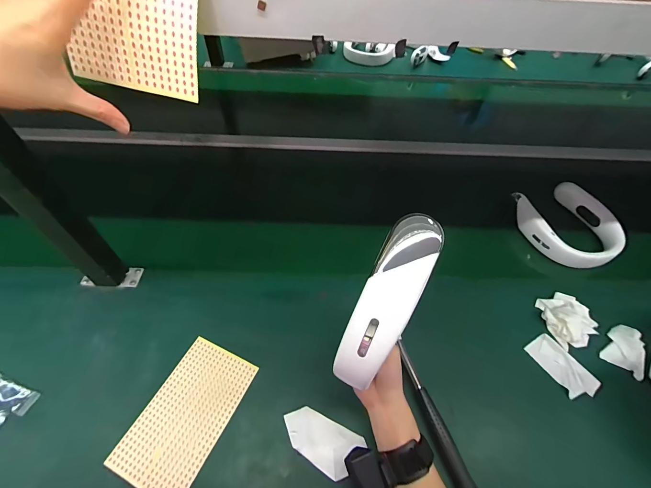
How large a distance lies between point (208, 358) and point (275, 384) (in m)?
0.115

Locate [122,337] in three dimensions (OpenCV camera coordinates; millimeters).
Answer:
(-328, 152, 508)

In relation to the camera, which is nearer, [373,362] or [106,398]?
[373,362]

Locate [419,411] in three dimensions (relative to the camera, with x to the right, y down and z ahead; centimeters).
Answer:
(13.5, 24.2, 45.2)

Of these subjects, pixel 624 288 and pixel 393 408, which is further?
pixel 624 288

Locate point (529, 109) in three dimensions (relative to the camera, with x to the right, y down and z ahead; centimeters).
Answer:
(77.8, -51.4, 119.5)

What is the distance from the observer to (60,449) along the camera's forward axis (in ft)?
1.368

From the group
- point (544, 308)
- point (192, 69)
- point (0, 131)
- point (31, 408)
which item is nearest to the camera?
point (192, 69)

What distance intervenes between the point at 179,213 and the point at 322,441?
1.866 feet

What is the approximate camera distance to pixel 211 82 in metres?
1.134

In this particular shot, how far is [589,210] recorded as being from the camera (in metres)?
0.675

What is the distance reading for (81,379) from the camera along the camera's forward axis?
18.32 inches

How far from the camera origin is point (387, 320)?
294mm

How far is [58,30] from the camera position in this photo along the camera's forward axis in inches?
8.63

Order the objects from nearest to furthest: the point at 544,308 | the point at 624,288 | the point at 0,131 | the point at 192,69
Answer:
the point at 192,69
the point at 0,131
the point at 544,308
the point at 624,288

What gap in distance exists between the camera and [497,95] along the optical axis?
1.262m

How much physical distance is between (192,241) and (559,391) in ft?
2.458

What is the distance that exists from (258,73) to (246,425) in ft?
3.679

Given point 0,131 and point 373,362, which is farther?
point 0,131

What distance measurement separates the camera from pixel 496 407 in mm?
582

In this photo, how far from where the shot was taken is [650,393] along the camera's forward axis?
46.8 cm

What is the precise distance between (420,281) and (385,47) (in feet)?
3.673

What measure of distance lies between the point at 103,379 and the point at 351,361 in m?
0.401
